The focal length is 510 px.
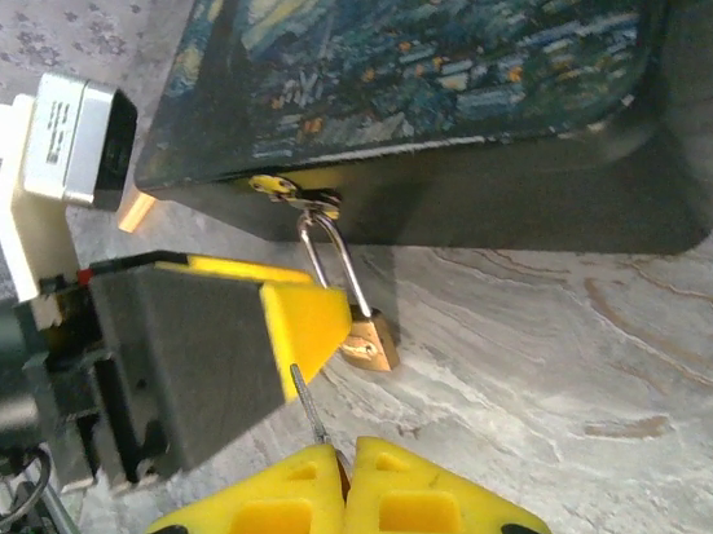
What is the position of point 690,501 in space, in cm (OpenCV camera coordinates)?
(9.1, 6.4, 13.9)

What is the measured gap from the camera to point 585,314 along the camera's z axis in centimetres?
17.3

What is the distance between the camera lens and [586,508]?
15.5 cm

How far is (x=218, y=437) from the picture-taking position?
140mm

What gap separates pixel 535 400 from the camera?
17.6 cm

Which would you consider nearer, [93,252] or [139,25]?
[93,252]

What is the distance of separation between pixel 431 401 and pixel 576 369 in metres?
0.058

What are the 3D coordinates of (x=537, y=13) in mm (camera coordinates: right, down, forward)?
(40, -57, 115)

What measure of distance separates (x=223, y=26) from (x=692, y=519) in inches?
10.34

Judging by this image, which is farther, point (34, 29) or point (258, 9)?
point (34, 29)

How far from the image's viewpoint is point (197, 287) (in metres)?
0.136

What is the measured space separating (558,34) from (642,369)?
104mm

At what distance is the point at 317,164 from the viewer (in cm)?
15.8

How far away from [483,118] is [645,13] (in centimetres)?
3.5

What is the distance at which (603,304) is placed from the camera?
170 millimetres

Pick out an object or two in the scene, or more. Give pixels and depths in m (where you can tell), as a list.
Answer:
- tin (440, 47): 0.134 m
- padlock (369, 343): 0.209 m
- key (308, 410)

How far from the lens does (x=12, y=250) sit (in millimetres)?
152

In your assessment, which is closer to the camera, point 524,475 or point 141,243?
point 524,475
